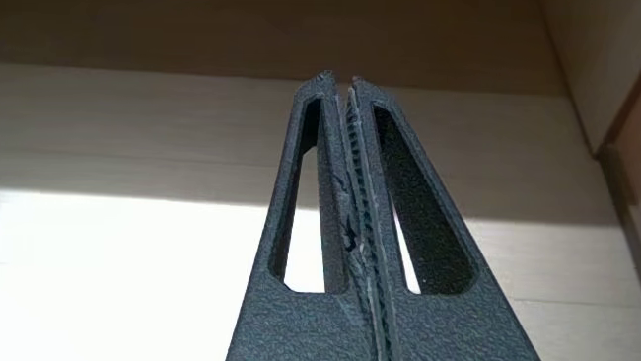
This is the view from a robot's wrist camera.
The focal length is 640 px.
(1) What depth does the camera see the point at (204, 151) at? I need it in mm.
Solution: 978 mm.
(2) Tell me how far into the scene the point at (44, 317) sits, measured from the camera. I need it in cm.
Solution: 79.7 cm.
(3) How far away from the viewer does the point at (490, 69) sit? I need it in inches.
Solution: 44.7 in.
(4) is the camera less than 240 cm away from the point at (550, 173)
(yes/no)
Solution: Yes.
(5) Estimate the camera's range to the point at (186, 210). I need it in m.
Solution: 0.910 m.
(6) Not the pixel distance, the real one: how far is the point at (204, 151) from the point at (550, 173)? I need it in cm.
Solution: 53.4 cm.
